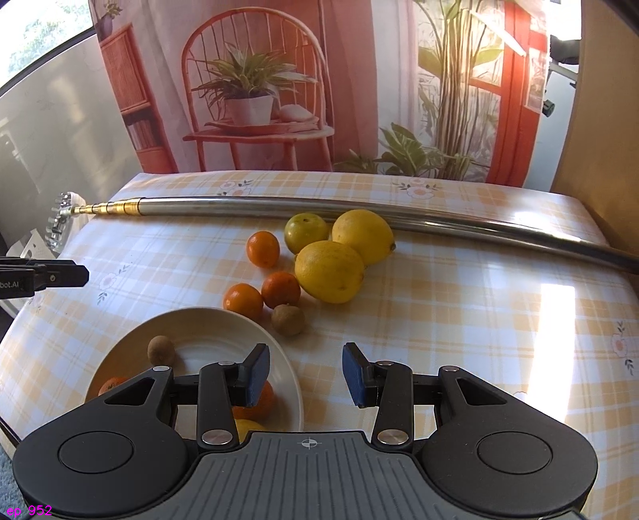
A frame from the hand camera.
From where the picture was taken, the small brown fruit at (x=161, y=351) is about 0.237 m away.
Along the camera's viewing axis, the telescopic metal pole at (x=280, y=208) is 0.362 m out.
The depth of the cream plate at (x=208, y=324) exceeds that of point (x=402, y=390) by 0.181 m.
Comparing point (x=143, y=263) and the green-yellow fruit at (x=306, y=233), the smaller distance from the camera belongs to the green-yellow fruit at (x=306, y=233).
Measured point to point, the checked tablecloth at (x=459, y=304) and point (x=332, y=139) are 0.590 m apart.
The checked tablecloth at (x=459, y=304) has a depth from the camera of 0.258 m.
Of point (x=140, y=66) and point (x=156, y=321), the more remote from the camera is point (x=140, y=66).
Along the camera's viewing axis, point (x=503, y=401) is 0.064 m out.
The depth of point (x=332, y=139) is 0.702 m.
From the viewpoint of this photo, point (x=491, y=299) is 0.256 m away.
